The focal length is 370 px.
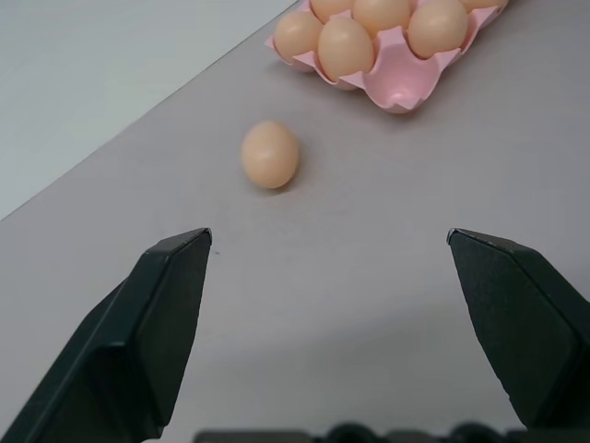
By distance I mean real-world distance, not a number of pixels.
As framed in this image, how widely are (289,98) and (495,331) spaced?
25.4cm

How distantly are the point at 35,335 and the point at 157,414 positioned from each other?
24.4cm

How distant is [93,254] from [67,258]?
23mm

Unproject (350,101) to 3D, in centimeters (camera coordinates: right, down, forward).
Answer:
(4.3, -9.3, 27.9)

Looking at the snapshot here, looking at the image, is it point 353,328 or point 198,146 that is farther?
point 198,146

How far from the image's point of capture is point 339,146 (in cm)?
26.1

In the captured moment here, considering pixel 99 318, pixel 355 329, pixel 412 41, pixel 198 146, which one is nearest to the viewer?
pixel 99 318

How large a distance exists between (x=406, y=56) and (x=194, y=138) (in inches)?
6.88

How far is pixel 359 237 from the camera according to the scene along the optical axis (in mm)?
225

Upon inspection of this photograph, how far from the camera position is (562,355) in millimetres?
62

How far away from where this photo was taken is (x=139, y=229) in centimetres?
27.1

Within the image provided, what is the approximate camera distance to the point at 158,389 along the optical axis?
66 mm

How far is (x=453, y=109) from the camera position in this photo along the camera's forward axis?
0.837ft

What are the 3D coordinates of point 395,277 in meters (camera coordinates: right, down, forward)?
(0.057, 0.031, 0.207)

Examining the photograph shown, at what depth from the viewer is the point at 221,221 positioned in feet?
0.835

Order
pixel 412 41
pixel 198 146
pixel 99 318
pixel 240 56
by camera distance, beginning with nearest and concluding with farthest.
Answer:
pixel 99 318, pixel 412 41, pixel 198 146, pixel 240 56

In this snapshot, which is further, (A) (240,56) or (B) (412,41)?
(A) (240,56)

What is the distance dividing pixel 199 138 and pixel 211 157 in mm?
26

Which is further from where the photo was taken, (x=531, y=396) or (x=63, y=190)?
(x=63, y=190)

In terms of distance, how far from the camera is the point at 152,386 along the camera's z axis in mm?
64

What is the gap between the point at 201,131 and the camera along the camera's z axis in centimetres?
30.4

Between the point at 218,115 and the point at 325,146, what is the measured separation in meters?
0.103

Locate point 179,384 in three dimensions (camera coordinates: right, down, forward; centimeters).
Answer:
(-2.4, 3.4, 7.7)
